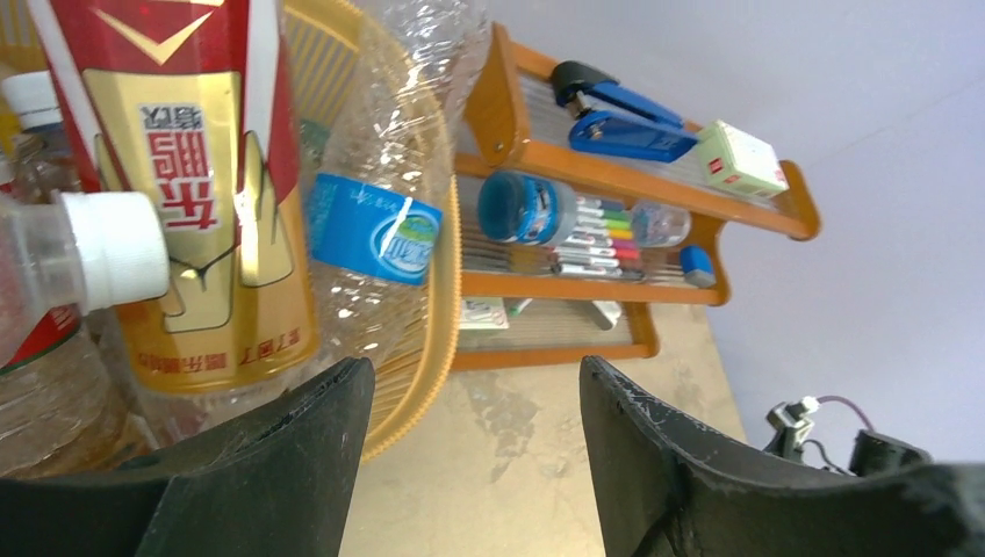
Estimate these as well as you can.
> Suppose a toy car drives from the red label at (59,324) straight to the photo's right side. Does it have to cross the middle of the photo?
Yes.
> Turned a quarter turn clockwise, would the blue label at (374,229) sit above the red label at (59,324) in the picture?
No.
